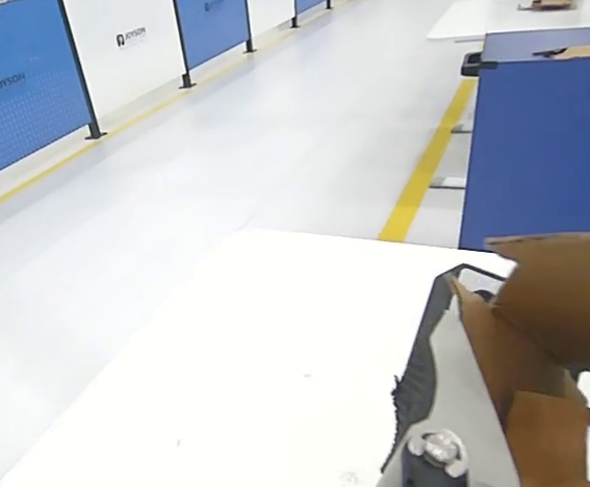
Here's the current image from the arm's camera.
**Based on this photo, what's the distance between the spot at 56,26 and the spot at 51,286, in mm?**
roughly 2194 mm

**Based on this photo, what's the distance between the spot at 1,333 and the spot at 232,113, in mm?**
roughly 2564 mm

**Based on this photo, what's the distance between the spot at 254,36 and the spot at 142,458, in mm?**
roughly 5570 mm

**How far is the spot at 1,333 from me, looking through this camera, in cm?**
170 cm from the camera.

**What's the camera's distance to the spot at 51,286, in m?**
1.97 m or so.

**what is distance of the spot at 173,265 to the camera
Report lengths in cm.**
Roughly 205 cm.

